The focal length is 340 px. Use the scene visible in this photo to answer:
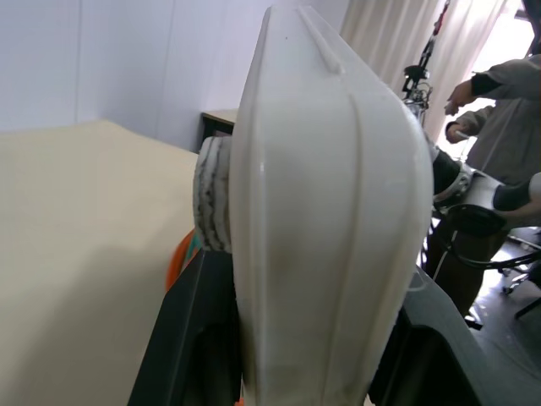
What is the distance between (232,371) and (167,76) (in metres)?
1.01

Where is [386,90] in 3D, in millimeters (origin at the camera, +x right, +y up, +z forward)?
(24, 23, 67)

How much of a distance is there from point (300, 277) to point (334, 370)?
0.02 meters

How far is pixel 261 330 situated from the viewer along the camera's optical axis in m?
0.06

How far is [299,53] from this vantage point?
8.0 centimetres

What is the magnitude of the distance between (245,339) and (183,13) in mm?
1031

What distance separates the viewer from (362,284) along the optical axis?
0.185 ft

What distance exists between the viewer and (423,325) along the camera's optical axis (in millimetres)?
59

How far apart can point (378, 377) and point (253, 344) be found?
0.089 feet

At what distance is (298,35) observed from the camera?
9.3cm

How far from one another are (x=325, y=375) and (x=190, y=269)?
1.36 inches

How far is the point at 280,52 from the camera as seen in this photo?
81mm

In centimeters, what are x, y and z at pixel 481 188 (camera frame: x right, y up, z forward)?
(23.7, 1.8, 37.1)

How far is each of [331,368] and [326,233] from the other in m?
0.03

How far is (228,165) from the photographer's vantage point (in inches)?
2.81

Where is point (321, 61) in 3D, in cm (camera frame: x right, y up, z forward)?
(1.2, 3.3, 7.7)

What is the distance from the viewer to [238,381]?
70 mm

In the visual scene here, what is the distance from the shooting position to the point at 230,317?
0.06m
